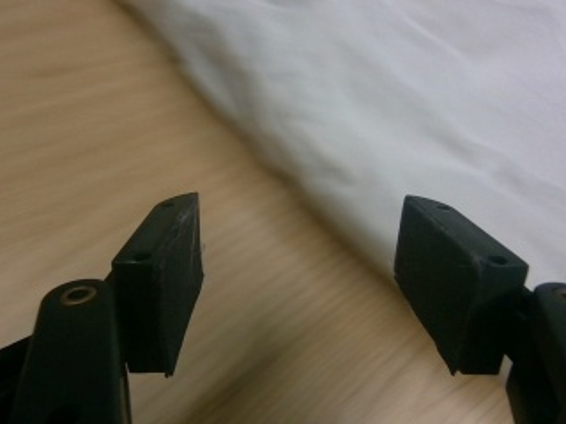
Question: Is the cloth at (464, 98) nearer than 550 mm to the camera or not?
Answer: yes

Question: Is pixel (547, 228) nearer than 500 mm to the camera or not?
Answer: yes

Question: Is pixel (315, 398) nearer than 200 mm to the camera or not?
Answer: yes

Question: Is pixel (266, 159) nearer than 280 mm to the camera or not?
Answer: yes

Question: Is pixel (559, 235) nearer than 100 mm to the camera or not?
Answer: no

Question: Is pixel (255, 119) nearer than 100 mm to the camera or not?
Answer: no

